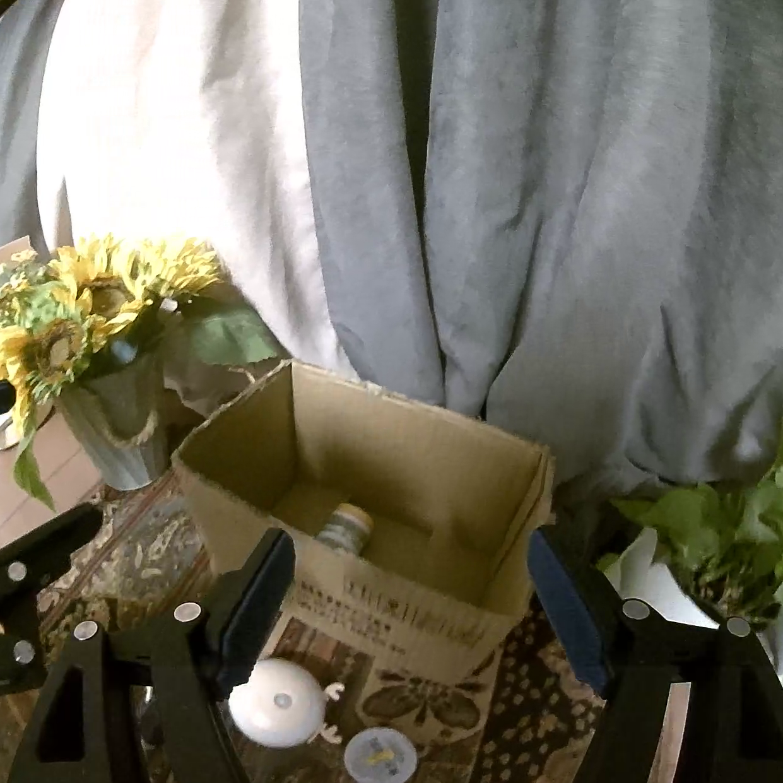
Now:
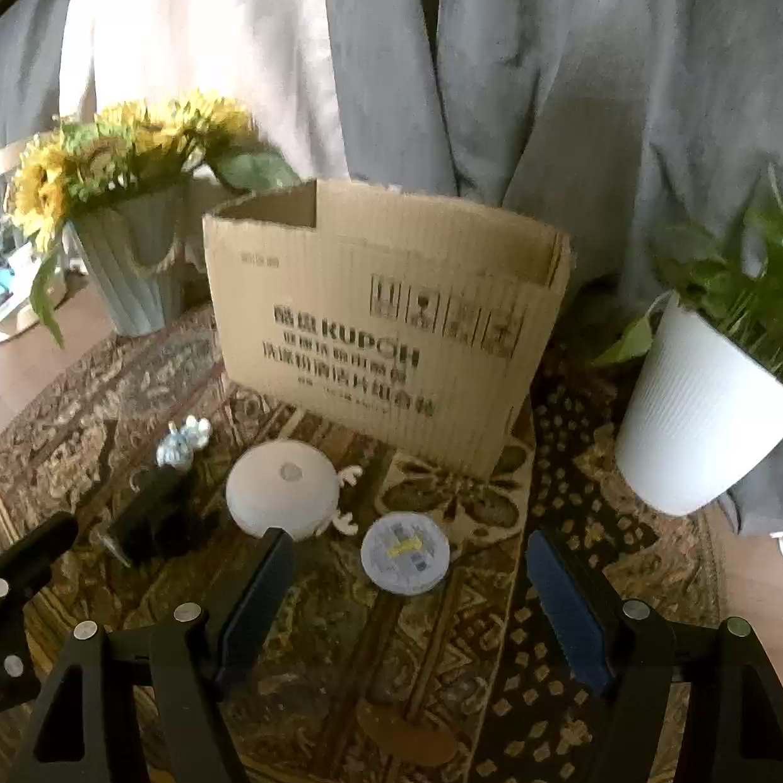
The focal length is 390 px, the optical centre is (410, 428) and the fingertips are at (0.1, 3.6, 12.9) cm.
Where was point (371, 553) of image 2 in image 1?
[353, 762]
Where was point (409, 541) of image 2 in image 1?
[383, 752]
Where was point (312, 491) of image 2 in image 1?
[301, 714]
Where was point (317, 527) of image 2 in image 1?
[307, 738]
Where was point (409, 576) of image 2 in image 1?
[383, 779]
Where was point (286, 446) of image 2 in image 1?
[277, 669]
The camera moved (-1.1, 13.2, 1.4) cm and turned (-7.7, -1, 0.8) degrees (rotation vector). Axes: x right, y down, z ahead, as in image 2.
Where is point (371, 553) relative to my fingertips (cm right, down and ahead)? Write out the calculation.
Same point in image 1: (353, 762)
Lens distortion: too large to triangulate
Depth by eye ≈ 20.8 cm
Right of the camera ≈ -2.1 cm
Down from the camera ≈ 6.9 cm
From the fingertips = (right, down, depth) − fingertips = (-2.1, 6.9, 20.8) − (0.1, 3.6, 12.9) = (-2.2, 3.3, 7.9) cm
Between the fingers? no
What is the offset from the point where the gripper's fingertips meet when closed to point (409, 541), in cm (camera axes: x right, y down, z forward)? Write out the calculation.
Same point in image 1: (383, 752)
Lens distortion: too large to triangulate
Depth by eye ≈ 21.4 cm
Right of the camera ≈ -0.1 cm
Down from the camera ≈ 6.4 cm
From the fingertips = (right, down, depth) − fingertips = (-0.1, 6.4, 21.4) − (0.1, 3.6, 12.9) = (-0.2, 2.8, 8.5) cm
Between the fingers? no
